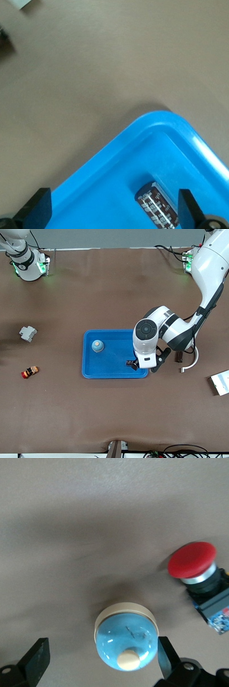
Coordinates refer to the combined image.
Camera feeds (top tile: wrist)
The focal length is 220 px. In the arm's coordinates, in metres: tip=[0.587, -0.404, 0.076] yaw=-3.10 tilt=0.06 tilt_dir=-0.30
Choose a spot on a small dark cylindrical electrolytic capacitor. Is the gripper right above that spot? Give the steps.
Small dark cylindrical electrolytic capacitor: pixel (156, 207)
Where the gripper would land: (122, 169)
Offset right in the picture ≈ 0.037 m
Offset up in the picture ≈ -0.035 m
Picture right, in the arm's axes = (cos(yaw), sin(yaw)) = (cos(-3.10), sin(-3.10)) = (-0.999, -0.042)
Picture up, in the arm's axes = (-sin(yaw), cos(yaw)) = (0.042, -0.999)
Move = offset right × picture right + offset up × picture up = 0.037 × (-0.999, -0.042) + (-0.035) × (0.042, -0.999) = (-0.038, 0.033) m
Target = tip + move = (0.587, -0.404) + (-0.038, 0.033) = (0.549, -0.371) m
Length of the move = √((-0.038)² + 0.033²) = 0.050 m
Lined up (within 0.02 m)? 0.050 ≥ 0.02, so no
